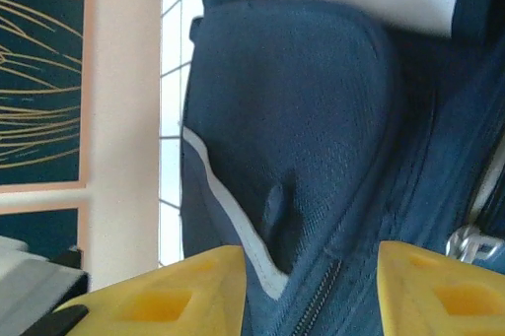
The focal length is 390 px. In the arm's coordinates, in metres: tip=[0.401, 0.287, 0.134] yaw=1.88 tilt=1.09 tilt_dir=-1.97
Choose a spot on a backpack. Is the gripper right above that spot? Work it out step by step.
Backpack: at (432, 16)
Going straight down, the gripper lands at: (451, 241)
Error right in the picture ≈ -0.001 m
Error up in the picture ≈ 0.076 m
Picture right, in the arm's axes = (cos(yaw), sin(yaw)) = (cos(1.88), sin(1.88)) = (-0.304, 0.953)
Picture up, in the arm's axes = (-sin(yaw), cos(yaw)) = (-0.953, -0.304)
Move = error right · picture right + error up · picture up = -0.001 · (-0.304, 0.953) + 0.076 · (-0.953, -0.304) = (-0.072, -0.024) m
Goal = tip + move = (0.401, 0.287) + (-0.072, -0.024) = (0.329, 0.263) m
Distance to move = √((-0.072)² + (-0.024)²) = 0.076 m
Lined up (within 0.02 m)? 0.076 ≥ 0.02, so no
